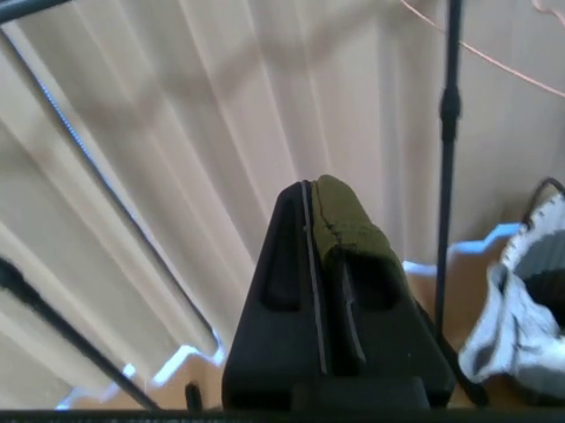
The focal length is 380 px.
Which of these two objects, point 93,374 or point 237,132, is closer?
point 237,132

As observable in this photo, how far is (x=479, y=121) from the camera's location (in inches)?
38.42

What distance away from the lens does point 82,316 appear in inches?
39.76

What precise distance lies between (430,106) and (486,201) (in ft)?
1.558

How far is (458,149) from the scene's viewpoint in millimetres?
1016

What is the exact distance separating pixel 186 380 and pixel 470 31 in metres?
1.278

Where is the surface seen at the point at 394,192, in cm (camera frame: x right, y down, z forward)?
(30.3, -5.4, 104.0)

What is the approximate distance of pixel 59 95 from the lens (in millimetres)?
638

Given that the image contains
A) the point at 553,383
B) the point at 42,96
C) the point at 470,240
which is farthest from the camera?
the point at 470,240

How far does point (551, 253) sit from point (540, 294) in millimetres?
149

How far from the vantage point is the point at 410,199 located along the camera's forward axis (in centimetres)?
108.7

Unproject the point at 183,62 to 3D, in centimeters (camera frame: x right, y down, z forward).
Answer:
(-18.4, -27.6, 70.6)

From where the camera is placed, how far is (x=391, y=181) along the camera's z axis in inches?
39.61

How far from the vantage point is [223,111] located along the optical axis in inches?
31.86

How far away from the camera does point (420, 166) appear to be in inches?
39.69

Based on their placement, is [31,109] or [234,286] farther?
[234,286]

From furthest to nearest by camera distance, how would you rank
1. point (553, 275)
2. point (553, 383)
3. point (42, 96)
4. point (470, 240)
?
point (470, 240)
point (553, 275)
point (553, 383)
point (42, 96)

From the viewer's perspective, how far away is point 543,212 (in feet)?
2.752

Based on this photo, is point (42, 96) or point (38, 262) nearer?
point (42, 96)

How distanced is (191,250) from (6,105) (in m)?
0.501

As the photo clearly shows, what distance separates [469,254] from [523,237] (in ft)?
1.790

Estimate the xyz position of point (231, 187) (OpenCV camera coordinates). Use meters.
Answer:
(-0.121, -0.058, 0.901)

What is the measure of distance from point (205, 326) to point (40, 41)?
2.828ft
